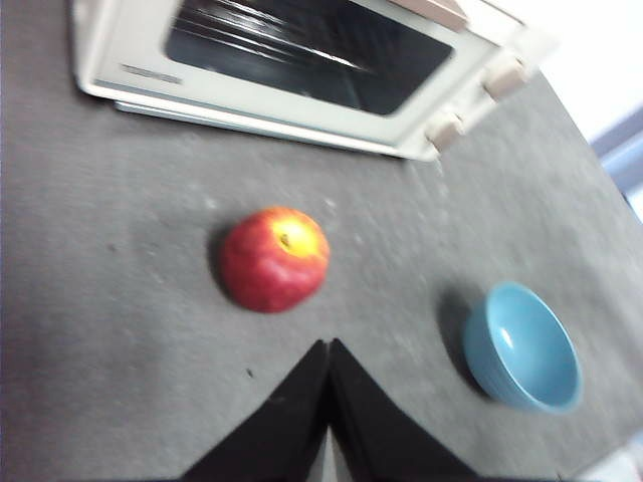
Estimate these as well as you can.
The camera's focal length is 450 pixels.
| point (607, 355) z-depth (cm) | 60 |
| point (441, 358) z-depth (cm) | 43 |
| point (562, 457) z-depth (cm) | 45 |
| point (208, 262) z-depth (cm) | 34 |
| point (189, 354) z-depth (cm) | 30 |
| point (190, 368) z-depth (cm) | 29 |
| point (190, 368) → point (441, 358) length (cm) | 24 |
